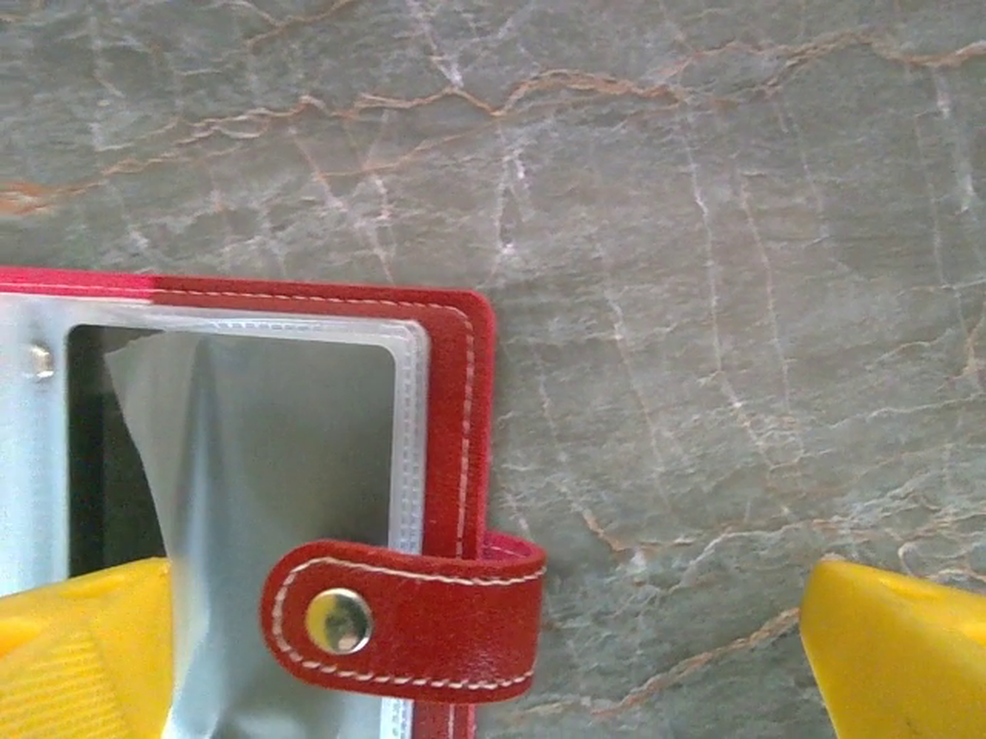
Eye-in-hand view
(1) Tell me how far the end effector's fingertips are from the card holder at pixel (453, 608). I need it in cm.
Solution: 0.8cm
